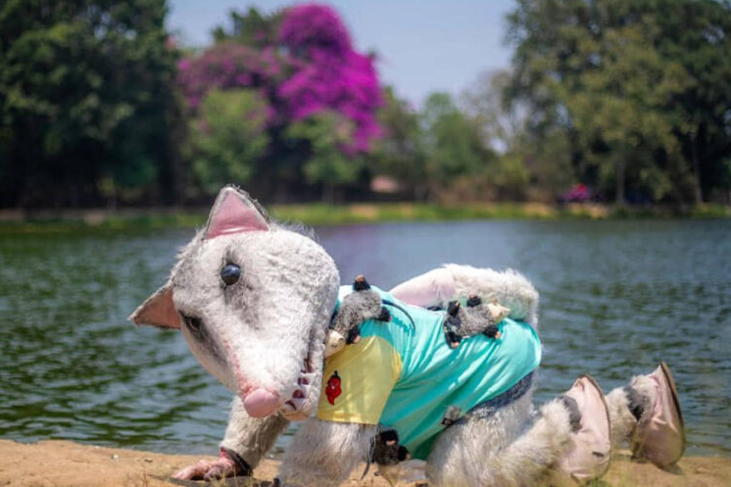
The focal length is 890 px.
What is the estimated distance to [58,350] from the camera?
9.17 meters

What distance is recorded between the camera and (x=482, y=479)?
4127 mm

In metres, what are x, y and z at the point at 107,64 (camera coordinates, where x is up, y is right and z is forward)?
(6.81, -9.80, 33.52)

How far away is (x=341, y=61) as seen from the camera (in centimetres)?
4242

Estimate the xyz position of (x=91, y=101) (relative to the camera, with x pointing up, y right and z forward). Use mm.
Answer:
(5114, -9856, 31765)

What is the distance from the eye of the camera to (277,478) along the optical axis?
12.9 feet

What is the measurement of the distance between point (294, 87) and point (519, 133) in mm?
10650

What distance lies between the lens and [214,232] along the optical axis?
4.08 metres

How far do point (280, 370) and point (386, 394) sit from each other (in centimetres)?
59

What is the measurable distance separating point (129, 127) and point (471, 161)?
1835 centimetres

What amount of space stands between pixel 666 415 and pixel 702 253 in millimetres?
7914

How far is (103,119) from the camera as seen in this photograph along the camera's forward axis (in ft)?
107

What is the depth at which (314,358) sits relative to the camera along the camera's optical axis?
12.5ft

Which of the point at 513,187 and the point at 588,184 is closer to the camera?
the point at 588,184

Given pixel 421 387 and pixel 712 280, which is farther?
pixel 712 280

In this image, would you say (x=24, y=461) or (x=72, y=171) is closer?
(x=24, y=461)

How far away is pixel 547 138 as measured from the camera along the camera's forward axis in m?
32.4

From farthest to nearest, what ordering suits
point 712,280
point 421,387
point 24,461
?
point 712,280, point 24,461, point 421,387

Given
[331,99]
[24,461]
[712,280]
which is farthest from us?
[331,99]

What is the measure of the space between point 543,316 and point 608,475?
5194 millimetres

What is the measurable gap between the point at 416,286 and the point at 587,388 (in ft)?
3.33

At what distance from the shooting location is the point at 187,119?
3959 centimetres

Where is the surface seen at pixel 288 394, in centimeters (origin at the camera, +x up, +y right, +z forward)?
(-61, -31, 360)
